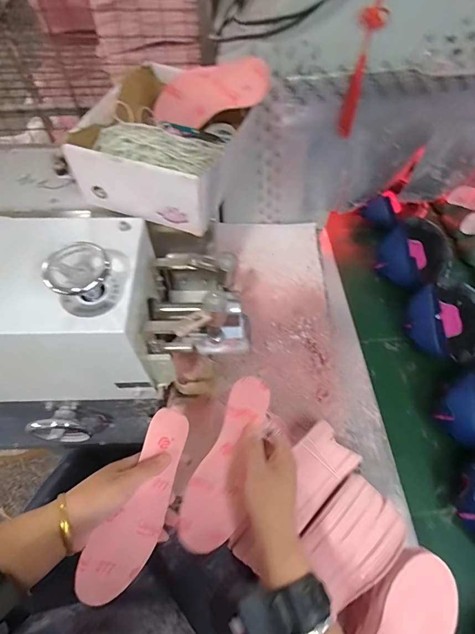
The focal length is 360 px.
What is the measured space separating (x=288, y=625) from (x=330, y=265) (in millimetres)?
621

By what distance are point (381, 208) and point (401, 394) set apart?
0.445 m

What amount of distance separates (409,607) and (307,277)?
1.787 ft

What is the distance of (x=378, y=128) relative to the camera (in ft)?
2.112

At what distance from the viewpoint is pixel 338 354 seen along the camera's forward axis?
0.664 m

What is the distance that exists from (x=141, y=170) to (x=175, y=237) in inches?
5.25

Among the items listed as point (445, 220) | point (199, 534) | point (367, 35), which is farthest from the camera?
point (445, 220)

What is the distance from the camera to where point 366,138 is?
657mm

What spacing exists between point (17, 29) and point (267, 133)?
894 millimetres

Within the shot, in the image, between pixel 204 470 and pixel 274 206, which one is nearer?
pixel 204 470

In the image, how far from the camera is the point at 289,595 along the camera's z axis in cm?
32.7

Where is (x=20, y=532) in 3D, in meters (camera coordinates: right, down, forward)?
(-0.203, 0.201, 0.333)

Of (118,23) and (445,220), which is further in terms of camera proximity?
(445,220)

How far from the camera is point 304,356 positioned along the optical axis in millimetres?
665

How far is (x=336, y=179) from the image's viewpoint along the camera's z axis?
2.396 ft

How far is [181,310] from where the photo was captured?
0.516m

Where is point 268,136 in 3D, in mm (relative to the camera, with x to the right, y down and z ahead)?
(56, -325, 641)

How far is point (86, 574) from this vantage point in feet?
1.186

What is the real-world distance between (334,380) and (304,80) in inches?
19.66

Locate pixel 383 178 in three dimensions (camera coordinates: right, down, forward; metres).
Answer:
(0.309, -0.293, 0.754)

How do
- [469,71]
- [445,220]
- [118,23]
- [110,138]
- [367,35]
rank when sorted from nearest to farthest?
1. [110,138]
2. [367,35]
3. [469,71]
4. [118,23]
5. [445,220]

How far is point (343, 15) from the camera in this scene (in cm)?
50.1
